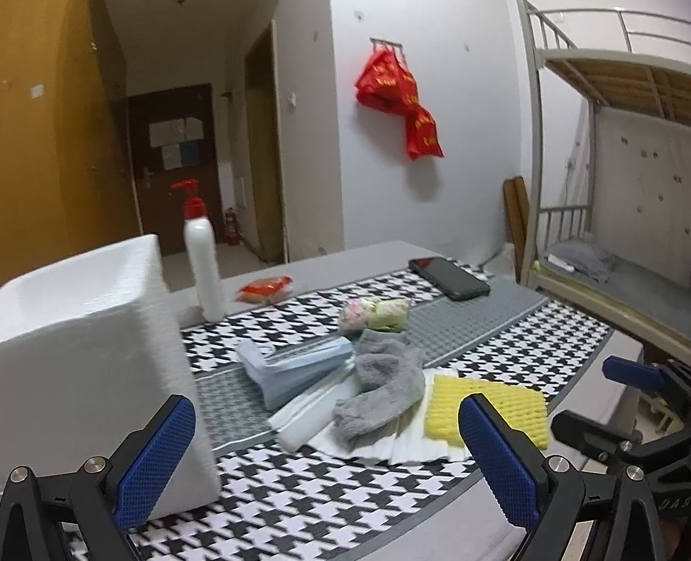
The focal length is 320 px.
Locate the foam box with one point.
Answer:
(65, 358)

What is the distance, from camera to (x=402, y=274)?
0.56 meters

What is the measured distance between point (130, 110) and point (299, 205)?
9.021ft

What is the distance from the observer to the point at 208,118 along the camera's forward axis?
10.526 feet

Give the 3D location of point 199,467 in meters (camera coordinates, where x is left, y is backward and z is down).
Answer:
(0.089, -0.157, 0.114)

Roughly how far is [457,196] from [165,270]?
2867 millimetres

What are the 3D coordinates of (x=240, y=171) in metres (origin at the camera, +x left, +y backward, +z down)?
(1.098, -3.132, -1.174)

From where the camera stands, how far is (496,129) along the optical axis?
1.88m

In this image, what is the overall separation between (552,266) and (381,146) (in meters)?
1.03

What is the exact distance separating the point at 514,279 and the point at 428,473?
2.23 m

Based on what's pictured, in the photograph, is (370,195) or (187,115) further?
(187,115)

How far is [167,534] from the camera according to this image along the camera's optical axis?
14.1 centimetres

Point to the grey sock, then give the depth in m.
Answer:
[383, 389], 0.256 m

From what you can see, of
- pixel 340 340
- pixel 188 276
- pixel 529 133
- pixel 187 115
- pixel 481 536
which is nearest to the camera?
pixel 481 536

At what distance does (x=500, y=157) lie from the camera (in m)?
1.99

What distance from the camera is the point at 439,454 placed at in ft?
0.70

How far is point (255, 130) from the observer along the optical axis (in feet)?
8.35

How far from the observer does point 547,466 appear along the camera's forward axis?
61 millimetres

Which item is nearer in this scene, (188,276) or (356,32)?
(356,32)
